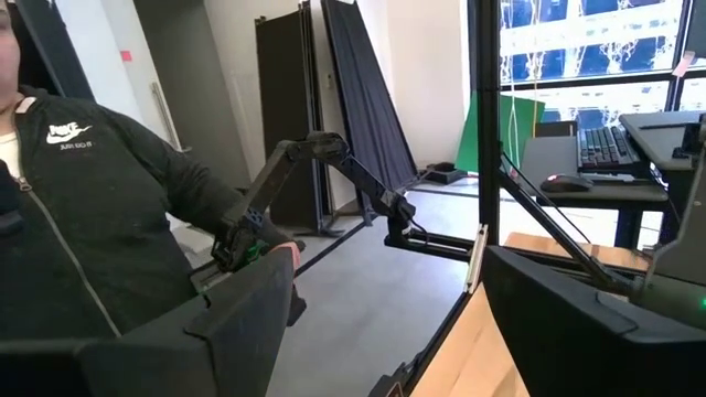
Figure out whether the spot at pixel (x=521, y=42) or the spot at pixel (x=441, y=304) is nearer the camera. spot at pixel (x=441, y=304)
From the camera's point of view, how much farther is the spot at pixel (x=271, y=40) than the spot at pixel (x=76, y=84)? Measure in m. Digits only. 1.28
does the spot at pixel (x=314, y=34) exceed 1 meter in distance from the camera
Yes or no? Yes.
